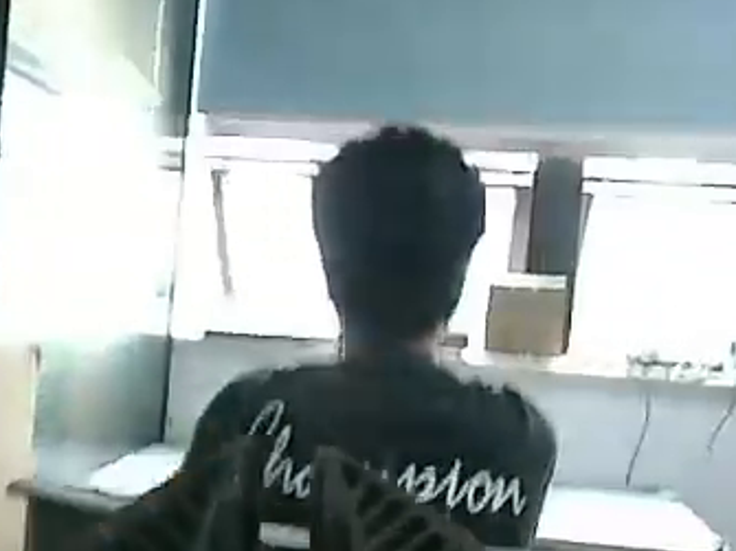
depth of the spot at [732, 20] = 76.9 inches
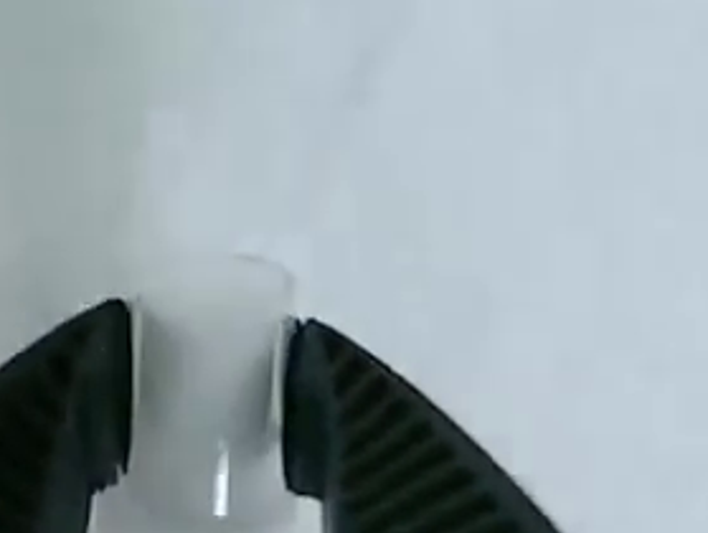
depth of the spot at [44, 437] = 4.4 inches
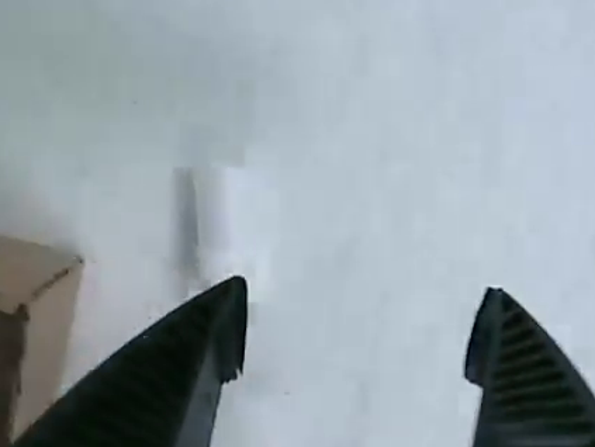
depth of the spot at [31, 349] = 6.4 inches
